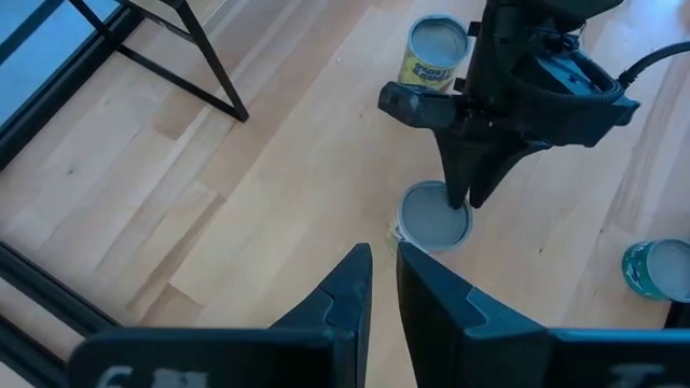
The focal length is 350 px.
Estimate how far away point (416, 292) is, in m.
0.081
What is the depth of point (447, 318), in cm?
6.3
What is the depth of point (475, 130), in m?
0.247
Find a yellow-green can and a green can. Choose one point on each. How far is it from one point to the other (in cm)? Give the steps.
Yellow-green can: pixel (437, 50), depth ≈ 35.7 cm
Green can: pixel (654, 259), depth ≈ 35.4 cm
Difference in the image plane ≈ 30.9 cm
Depth difference = 35.7 - 35.4 = 0.3 cm
Straight-line distance = √(difference in the image plane² + depth difference²) = √(30.9² + 0.3²) = 30.9 cm
